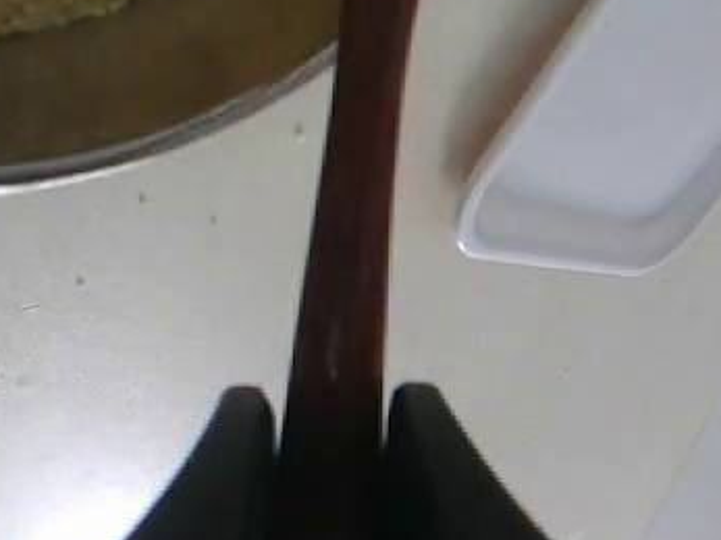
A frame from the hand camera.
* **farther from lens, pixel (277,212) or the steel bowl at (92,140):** pixel (277,212)
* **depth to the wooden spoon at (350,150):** 4.3 inches
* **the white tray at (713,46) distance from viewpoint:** 13.8 inches
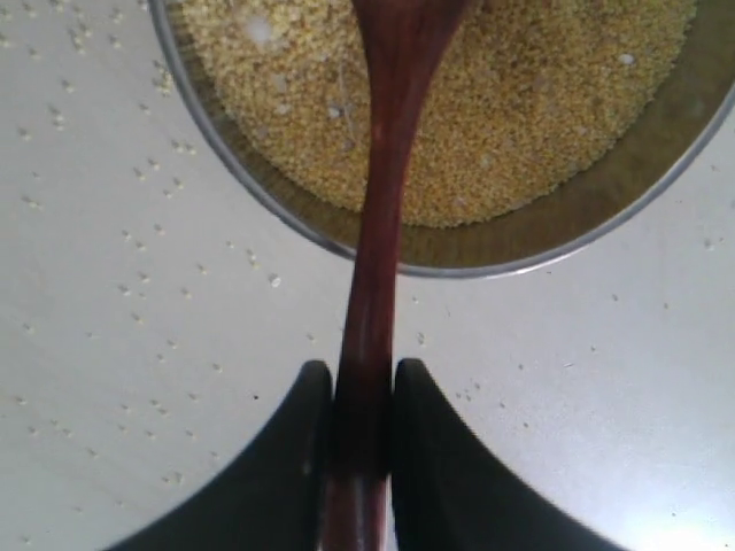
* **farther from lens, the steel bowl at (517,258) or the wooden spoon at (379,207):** the steel bowl
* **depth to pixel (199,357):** 7.9 inches
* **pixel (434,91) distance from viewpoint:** 5.7 inches
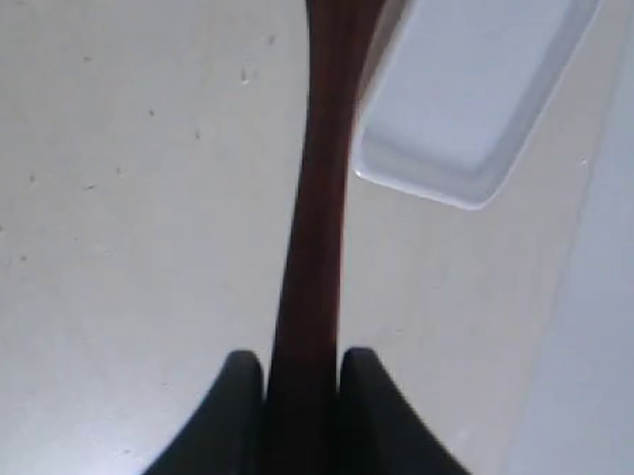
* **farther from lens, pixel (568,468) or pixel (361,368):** pixel (568,468)
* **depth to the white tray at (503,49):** 15.9 inches
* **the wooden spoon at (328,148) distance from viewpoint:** 4.4 inches
